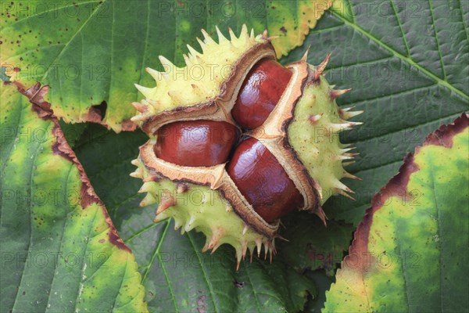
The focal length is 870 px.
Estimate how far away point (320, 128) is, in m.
0.230
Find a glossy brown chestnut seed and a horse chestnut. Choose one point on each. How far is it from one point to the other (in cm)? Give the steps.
Glossy brown chestnut seed: pixel (196, 142), depth ≈ 23.3 cm
Horse chestnut: pixel (253, 163), depth ≈ 23.2 cm
Difference across the image ≈ 1.6 cm
Depth difference = 23.3 - 23.2 = 0.1 cm
Straight-line distance = sqrt(difference across the image^2 + depth difference^2) = sqrt(1.6^2 + 0.1^2) = 1.6 cm
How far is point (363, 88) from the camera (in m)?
0.269
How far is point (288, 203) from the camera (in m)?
0.239
